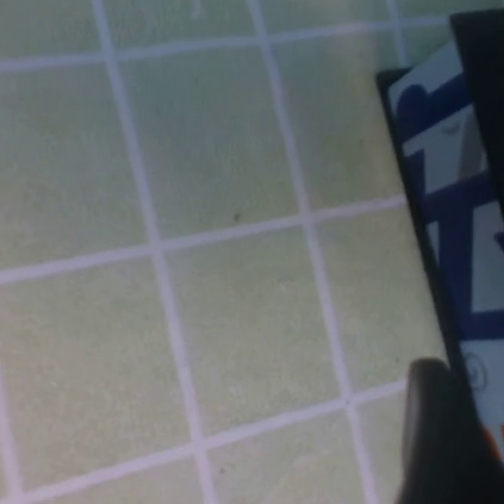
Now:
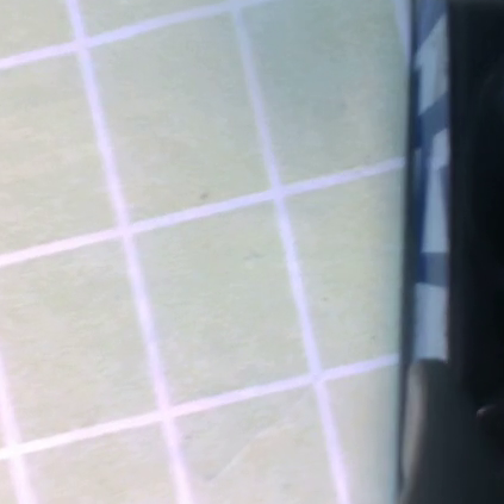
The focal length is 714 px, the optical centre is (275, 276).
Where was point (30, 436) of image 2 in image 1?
[38, 482]
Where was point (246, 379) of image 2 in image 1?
[280, 405]
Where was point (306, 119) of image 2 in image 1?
[330, 151]
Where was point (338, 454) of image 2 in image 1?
[371, 481]
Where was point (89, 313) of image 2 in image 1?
[114, 336]
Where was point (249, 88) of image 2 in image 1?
[278, 118]
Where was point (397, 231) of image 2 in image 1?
[412, 259]
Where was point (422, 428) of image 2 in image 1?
on the gripper
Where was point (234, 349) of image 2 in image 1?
[268, 374]
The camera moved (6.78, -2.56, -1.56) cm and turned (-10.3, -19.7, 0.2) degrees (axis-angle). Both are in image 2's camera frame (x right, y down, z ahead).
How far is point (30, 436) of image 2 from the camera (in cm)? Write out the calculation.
Match in image 1: (38, 482)
Lens distortion: small
Without the rotation = (38, 482) rotated by (10.3, 19.7, -0.2) degrees = (296, 341)
Parallax in x = 296 - 30 = 266 px
Pixels from centre = 296 - 275 = 21 px
Depth = (focal length * move right - pixels from centre * move ahead) / parallax = (714 * 6.78 - 21 * (-1.56)) / 266 = (4840.92 - (-32.76)) / 266 = 4873.68 / 266 = 18.3 cm
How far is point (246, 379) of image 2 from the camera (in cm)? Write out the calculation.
Match in image 1: (280, 405)
Lens distortion: small
Without the rotation = (280, 405) rotated by (10.3, 19.7, -0.2) degrees = (535, 278)
Parallax in x = 535 - 246 = 289 px
Pixels from centre = 535 - 275 = 260 px
Depth = (focal length * move right - pixels from centre * move ahead) / parallax = (714 * 6.78 - 260 * (-1.56)) / 289 = (4840.92 - (-405.6)) / 289 = 5246.52 / 289 = 18.2 cm
